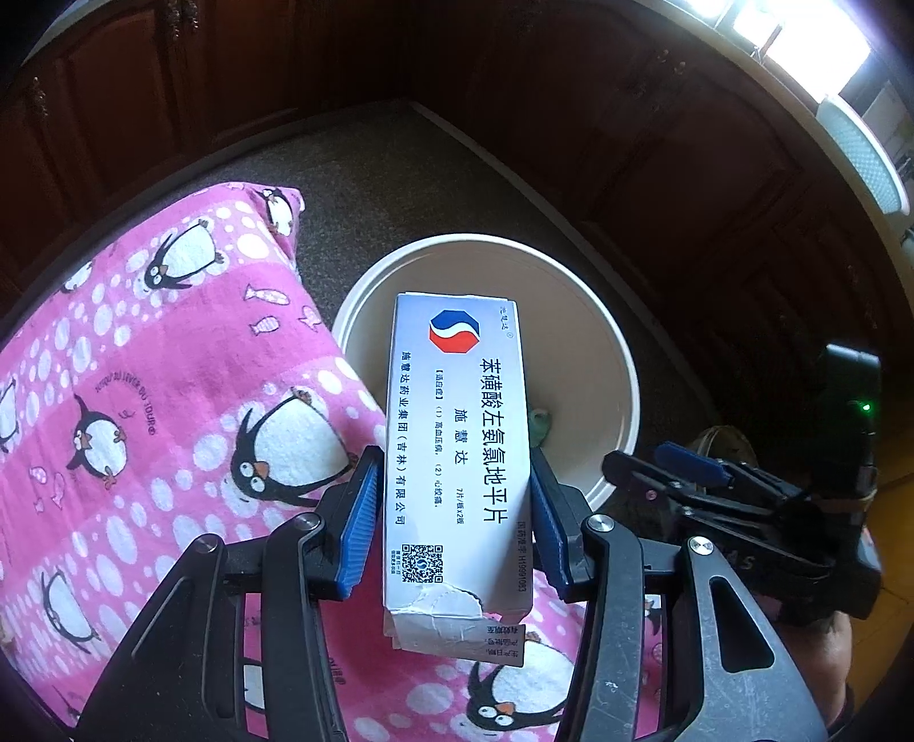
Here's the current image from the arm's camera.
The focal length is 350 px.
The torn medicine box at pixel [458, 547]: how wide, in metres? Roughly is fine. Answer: approx. 0.04 metres
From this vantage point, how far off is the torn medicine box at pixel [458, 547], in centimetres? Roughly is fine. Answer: approx. 9 centimetres
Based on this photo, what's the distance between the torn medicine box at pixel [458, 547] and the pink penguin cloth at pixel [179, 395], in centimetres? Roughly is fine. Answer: approx. 14 centimetres
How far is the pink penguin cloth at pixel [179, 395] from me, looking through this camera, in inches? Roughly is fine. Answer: approx. 5 inches
